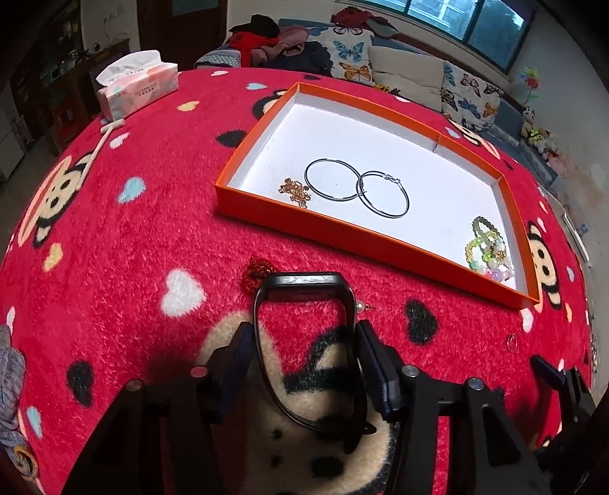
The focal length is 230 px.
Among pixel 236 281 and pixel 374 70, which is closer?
pixel 236 281

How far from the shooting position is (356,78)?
1096 millimetres

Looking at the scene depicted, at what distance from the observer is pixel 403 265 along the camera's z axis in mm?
152

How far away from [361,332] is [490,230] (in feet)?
0.702

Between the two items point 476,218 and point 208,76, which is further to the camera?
point 208,76

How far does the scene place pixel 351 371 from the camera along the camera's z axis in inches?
4.81

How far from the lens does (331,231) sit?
0.140 m

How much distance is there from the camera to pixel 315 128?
0.214 metres

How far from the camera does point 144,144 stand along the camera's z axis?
0.187m

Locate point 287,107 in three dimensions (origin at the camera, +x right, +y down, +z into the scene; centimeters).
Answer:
(-2.0, -17.0, 21.1)

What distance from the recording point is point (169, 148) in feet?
0.607

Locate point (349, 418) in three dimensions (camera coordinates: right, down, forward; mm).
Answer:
(25, 86, 110)

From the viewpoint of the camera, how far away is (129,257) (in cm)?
13.3

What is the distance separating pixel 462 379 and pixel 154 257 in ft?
0.772

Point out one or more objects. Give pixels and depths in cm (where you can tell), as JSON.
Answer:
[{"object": "black bangle", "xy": [305, 339]}, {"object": "red blanket", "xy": [152, 236], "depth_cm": 14.0}, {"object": "hoop earrings", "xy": [356, 189]}]

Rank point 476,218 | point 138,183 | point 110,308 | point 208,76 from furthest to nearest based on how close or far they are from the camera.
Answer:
point 208,76 > point 476,218 > point 138,183 > point 110,308

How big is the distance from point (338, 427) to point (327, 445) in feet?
0.043

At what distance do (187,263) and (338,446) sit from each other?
14.3 cm
